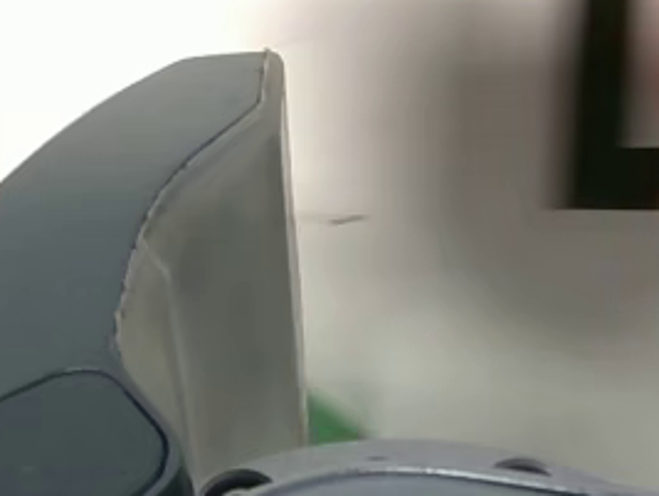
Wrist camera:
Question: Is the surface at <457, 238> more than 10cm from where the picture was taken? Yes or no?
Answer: yes

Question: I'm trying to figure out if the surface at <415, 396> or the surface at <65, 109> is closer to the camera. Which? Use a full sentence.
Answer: In the comparison between the surface at <415, 396> and the surface at <65, 109>, the closer to the camera is the surface at <65, 109>.

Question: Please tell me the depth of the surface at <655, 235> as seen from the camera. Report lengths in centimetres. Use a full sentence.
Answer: The surface at <655, 235> lies at roughly 24.7cm from the camera.

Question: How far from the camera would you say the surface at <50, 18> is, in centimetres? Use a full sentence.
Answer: Looking through the camera, the surface at <50, 18> is about 23.2cm away.

